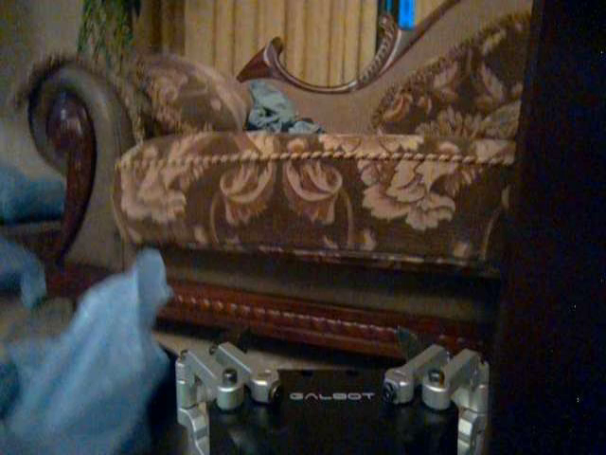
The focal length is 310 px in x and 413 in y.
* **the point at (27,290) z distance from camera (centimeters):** 108.3
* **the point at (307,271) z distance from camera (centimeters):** 78.6
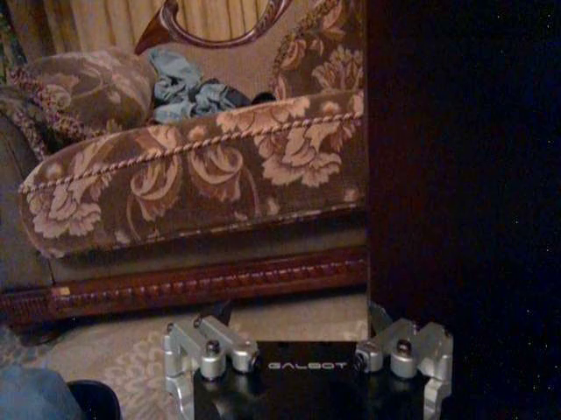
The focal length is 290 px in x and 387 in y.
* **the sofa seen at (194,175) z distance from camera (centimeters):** 69.2
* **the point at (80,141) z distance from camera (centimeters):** 81.9
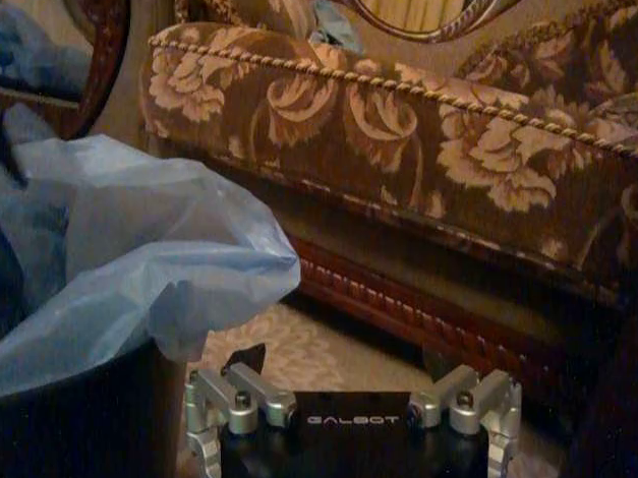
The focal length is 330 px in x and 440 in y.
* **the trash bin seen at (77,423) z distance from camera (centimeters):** 16.6
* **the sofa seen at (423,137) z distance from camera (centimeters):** 56.5
